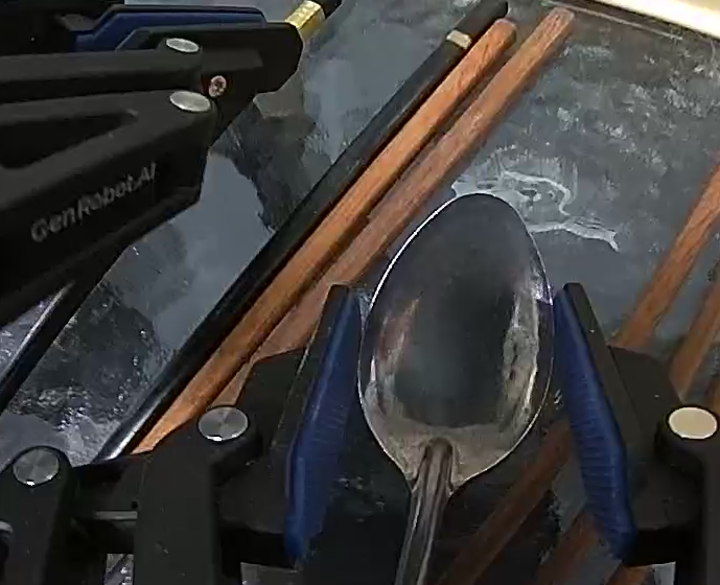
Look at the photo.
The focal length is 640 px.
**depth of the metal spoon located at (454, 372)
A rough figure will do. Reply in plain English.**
The metal spoon located at (454, 372) sits about 120 millimeters away.

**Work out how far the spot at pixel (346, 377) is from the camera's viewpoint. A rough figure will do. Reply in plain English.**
The camera is 110 millimeters from the spot at pixel (346, 377).

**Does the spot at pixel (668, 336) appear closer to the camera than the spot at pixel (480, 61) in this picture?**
Yes.

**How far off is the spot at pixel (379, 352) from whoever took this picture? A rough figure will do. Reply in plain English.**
Roughly 122 millimeters.

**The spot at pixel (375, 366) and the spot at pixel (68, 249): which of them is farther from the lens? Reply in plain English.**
That's the spot at pixel (375, 366).

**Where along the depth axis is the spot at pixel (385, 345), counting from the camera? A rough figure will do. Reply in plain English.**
The spot at pixel (385, 345) sits about 122 millimeters away.

